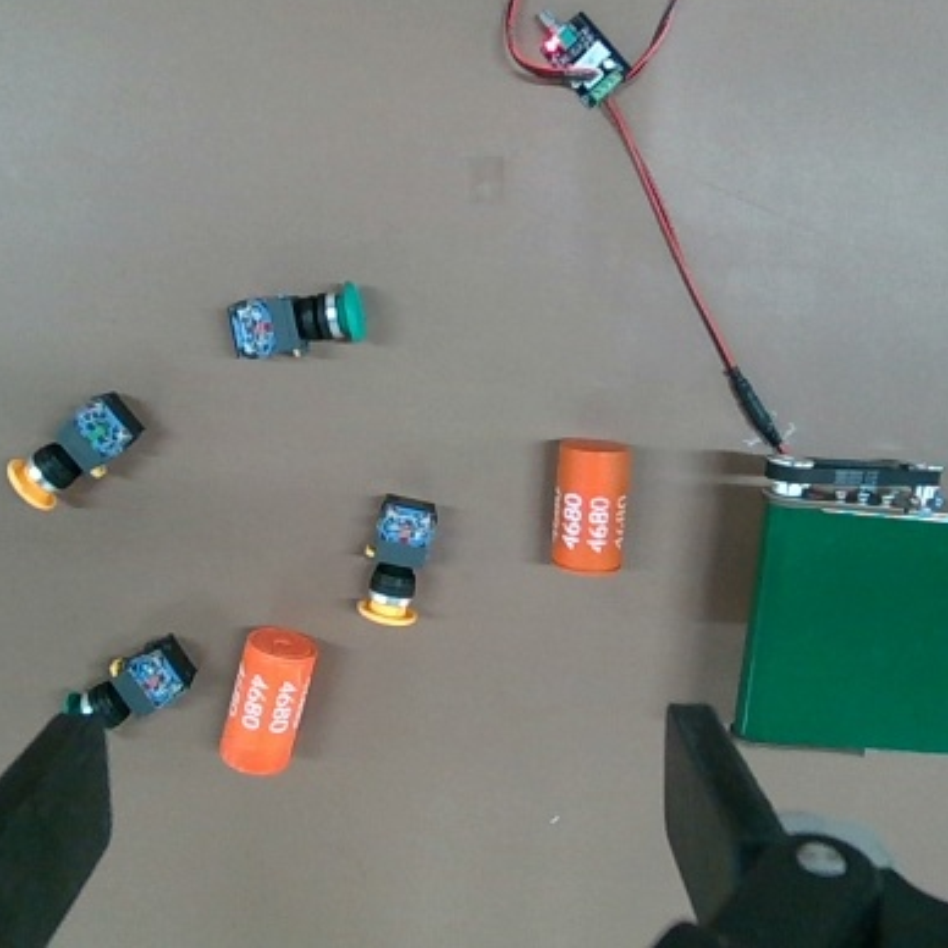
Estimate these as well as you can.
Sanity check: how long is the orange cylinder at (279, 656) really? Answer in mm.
91 millimeters

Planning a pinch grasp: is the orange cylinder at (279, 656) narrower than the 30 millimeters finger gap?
no

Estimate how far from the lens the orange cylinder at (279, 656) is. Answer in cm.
59.3 centimeters

